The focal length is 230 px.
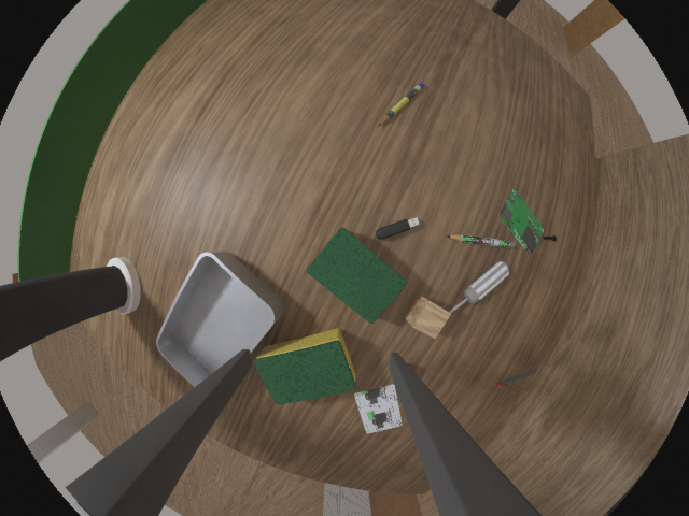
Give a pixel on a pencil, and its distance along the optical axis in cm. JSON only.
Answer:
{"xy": [482, 241], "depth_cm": 24.3}

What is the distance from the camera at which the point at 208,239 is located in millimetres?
246

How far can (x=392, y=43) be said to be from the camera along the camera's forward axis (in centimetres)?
23.0

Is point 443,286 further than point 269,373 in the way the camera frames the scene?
Yes

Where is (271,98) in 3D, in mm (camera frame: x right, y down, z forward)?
(-93, -205, 235)

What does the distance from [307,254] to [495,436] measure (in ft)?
2.359

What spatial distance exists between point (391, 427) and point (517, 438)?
455 mm

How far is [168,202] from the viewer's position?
0.242 metres

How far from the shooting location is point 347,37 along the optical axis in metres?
0.228

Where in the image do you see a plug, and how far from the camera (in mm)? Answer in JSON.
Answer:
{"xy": [396, 228], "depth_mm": 238}

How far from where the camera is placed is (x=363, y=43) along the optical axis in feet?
0.754

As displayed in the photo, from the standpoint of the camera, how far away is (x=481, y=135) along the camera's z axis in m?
0.242

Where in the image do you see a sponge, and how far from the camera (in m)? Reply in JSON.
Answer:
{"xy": [356, 275], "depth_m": 0.217}

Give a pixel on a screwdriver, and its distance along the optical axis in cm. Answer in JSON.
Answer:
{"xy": [484, 284], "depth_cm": 23.4}

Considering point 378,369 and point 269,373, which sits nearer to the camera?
point 269,373

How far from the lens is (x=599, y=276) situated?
330 mm

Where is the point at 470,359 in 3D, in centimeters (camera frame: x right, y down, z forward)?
(17.4, 14.0, 26.2)

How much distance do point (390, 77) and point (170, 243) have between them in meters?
0.366

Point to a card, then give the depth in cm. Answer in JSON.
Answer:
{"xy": [379, 409], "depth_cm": 26.4}

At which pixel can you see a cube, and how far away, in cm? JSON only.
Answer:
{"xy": [426, 316], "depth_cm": 22.3}

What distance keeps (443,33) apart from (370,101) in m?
0.227

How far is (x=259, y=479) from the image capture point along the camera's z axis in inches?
39.40
